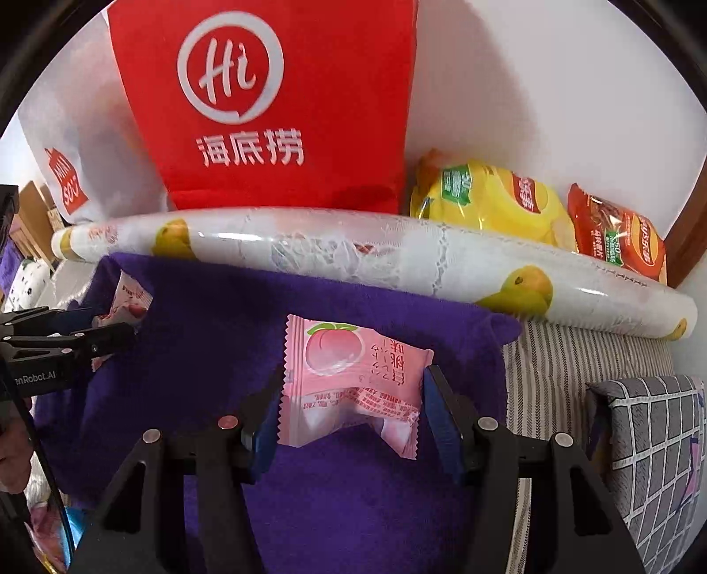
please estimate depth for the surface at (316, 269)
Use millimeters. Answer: About 160 millimeters
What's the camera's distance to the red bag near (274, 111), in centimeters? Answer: About 13.4 centimeters
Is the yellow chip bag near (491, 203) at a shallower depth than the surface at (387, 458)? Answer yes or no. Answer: No
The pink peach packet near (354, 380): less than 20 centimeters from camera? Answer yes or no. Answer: Yes
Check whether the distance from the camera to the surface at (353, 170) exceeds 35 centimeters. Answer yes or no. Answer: No
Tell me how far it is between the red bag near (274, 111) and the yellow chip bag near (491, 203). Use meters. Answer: About 0.176 meters
